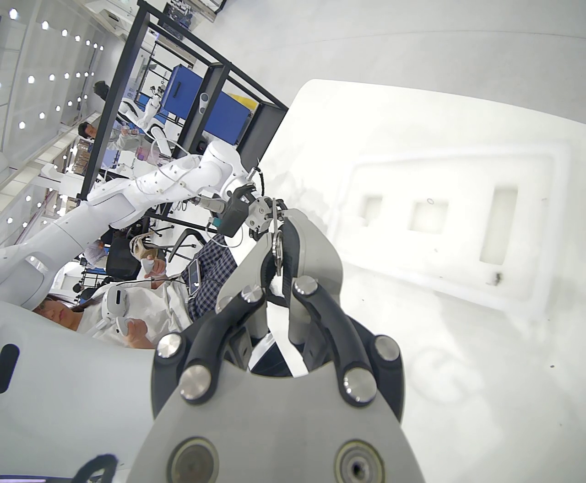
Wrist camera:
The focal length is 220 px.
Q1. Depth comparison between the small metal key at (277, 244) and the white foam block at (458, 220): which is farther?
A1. white foam block

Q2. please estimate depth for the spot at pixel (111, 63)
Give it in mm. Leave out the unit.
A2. 4504

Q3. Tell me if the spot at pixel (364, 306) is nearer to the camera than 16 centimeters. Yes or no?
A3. No.

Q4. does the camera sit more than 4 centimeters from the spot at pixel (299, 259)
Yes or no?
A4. Yes.

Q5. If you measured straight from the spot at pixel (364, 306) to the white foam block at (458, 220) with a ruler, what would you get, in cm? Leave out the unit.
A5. 19.9

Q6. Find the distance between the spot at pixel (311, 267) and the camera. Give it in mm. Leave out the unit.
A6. 100

